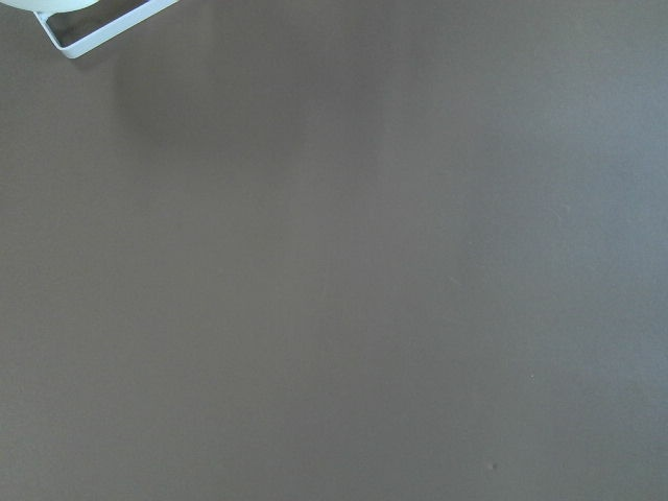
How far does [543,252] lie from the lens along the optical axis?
355mm

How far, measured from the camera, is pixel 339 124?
1.106 ft

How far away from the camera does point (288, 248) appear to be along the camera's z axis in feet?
1.09

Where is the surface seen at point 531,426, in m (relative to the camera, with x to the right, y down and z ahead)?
(0.143, 0.125, 0.351)

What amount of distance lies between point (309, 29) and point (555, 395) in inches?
12.38

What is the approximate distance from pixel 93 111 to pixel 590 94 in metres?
0.35

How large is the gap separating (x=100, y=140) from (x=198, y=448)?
0.21 meters

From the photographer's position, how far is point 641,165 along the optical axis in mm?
366

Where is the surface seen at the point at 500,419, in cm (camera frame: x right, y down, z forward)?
(11.9, 11.9, 34.9)

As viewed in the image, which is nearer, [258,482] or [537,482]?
[258,482]

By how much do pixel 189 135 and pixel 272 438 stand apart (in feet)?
0.69

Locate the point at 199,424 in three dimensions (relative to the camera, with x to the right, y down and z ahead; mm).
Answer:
(-89, 113, 322)

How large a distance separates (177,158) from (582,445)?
354 mm

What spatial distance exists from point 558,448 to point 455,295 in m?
0.14

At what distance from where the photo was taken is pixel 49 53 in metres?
0.31

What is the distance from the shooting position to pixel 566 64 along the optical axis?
359 mm

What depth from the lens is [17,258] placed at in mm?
310

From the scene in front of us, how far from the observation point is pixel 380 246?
0.34 meters

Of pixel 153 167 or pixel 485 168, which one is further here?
pixel 485 168

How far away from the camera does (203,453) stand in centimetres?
32.2
